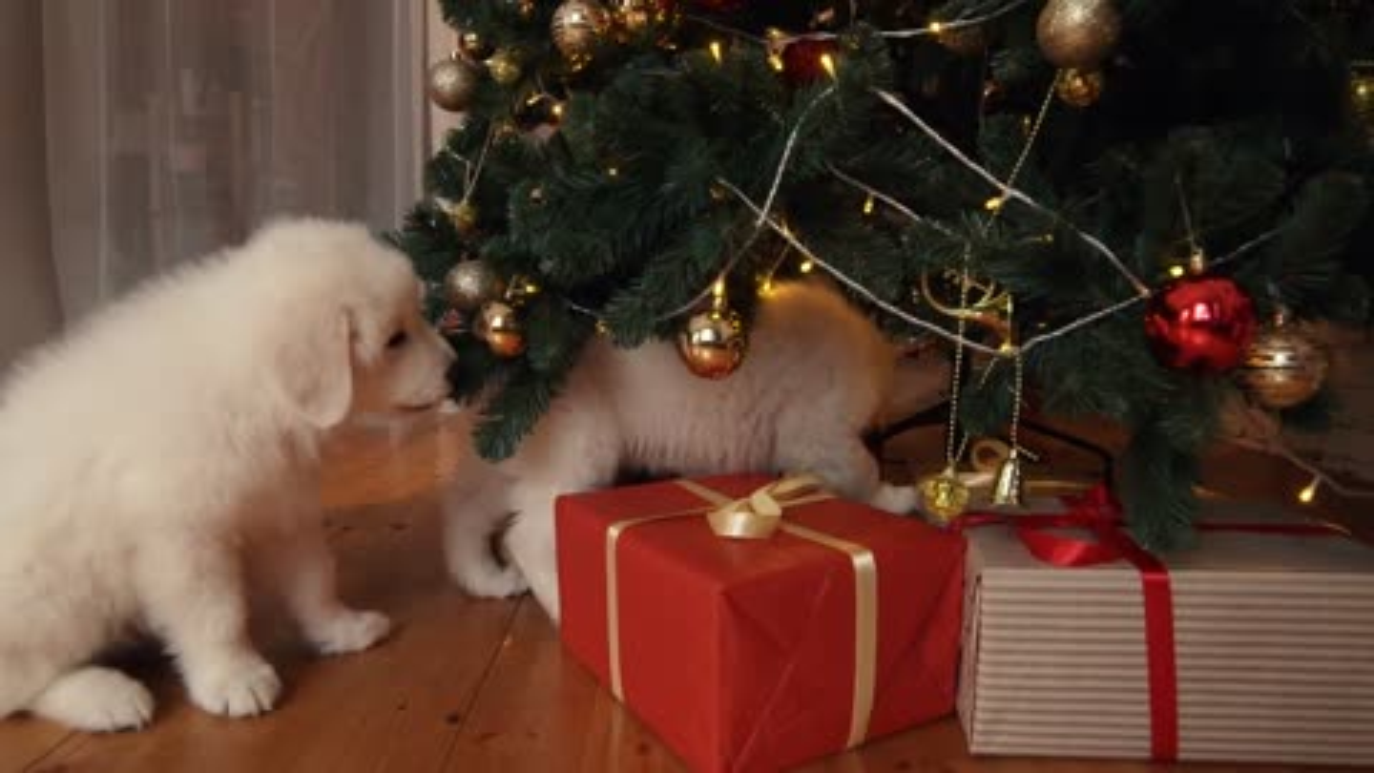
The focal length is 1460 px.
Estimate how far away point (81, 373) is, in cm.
123.9
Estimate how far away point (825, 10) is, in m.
1.393
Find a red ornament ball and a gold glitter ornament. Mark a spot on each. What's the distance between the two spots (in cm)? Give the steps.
Red ornament ball: at (1200, 324), depth: about 104.2 cm
Gold glitter ornament: at (1283, 365), depth: about 107.7 cm
Offset across the image: about 7.9 cm
Depth offset = 107.7 - 104.2 = 3.5 cm
Distance = sqrt(offset across the image^2 + depth offset^2) = sqrt(7.9^2 + 3.5^2) = 8.6 cm
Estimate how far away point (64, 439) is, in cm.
119.7
